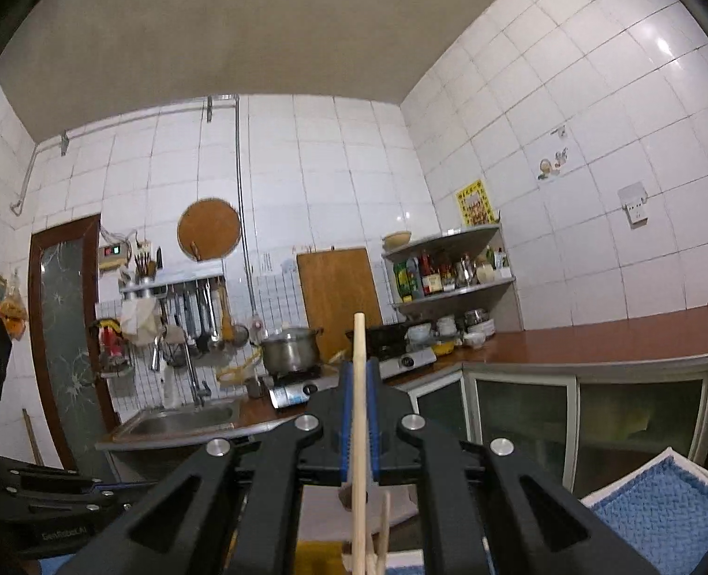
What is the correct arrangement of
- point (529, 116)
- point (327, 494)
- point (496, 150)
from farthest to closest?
1. point (496, 150)
2. point (529, 116)
3. point (327, 494)

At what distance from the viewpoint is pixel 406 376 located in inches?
44.45

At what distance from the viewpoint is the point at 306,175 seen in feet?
5.556

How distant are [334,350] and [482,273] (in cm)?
90.9

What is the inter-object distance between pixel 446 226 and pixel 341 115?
44.89 inches

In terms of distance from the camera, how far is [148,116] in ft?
4.369

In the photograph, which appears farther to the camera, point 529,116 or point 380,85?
point 380,85

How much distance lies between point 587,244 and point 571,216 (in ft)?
0.522

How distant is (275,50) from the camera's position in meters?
1.300

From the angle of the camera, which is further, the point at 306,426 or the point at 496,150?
the point at 496,150

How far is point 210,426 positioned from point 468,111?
2.161 m

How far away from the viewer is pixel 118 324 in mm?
1025

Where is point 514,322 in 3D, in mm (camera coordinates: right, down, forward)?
(940, 200, 1496)

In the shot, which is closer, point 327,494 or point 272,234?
point 327,494

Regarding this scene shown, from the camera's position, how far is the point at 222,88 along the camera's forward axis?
1478 millimetres

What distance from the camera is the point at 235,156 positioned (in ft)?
5.034

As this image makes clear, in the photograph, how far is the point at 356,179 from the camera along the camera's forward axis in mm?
1827

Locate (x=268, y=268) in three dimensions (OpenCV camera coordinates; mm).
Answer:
(-459, -102, 1508)

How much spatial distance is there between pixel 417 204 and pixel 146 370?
2.014m

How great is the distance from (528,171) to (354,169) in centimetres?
111.2

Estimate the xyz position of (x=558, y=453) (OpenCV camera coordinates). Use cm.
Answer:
(73.5, 59.4, 70.8)

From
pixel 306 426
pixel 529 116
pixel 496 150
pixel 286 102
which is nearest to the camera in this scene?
pixel 306 426

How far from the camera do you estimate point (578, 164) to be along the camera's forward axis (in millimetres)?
964
